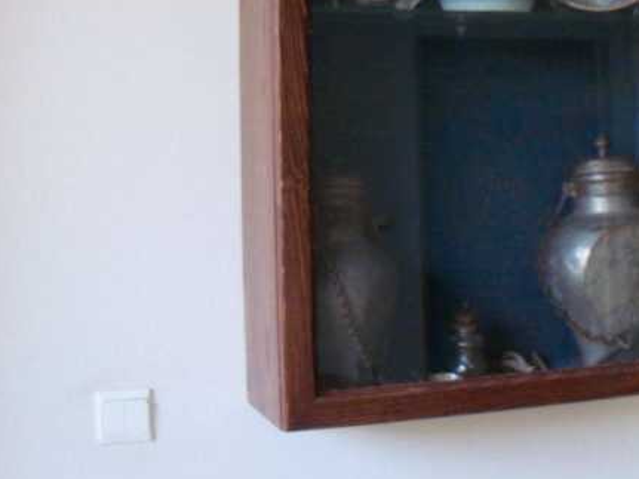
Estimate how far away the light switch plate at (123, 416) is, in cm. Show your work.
Endpoints: (93, 416), (154, 416)
Real size ≈ 9.4 cm
Size in the image = 154 − 93 = 61 px
Focal length ≈ 1200 px
Depth = focal length × real size / size in the image = 1200 × 9.4 / 61 = 184.9 cm
